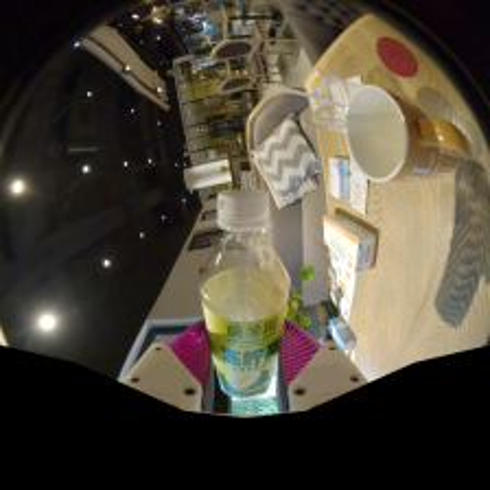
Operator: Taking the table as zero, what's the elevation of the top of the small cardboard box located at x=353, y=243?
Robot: It reaches 5 centimeters.
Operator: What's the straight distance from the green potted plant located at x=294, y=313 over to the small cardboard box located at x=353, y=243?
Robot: Roughly 33 centimeters in a straight line.
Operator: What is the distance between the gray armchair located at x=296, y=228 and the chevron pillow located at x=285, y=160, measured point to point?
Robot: Estimated: 59 centimeters.
